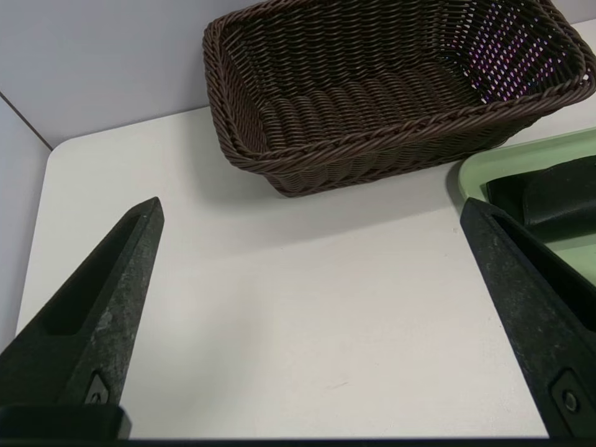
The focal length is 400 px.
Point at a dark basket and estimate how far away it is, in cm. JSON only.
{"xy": [392, 93], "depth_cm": 43.9}
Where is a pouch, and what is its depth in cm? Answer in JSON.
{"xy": [590, 192], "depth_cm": 31.3}
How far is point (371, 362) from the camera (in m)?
0.31
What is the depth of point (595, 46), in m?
0.45
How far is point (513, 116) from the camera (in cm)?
29.2
